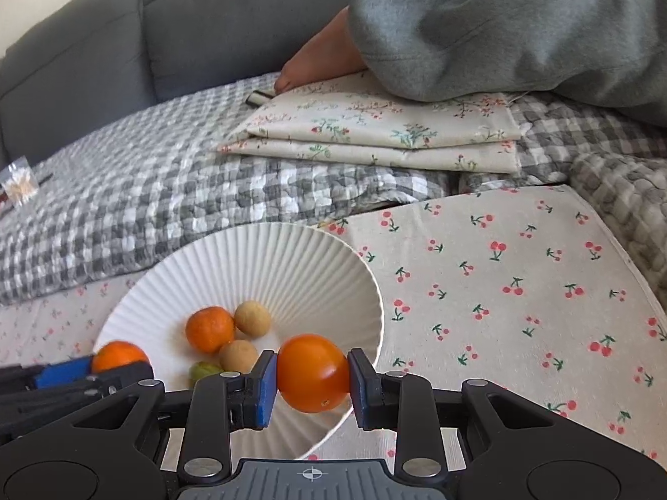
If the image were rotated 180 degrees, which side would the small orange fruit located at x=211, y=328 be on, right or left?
right
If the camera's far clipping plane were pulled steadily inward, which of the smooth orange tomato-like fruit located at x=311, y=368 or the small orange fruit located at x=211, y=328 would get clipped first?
the small orange fruit
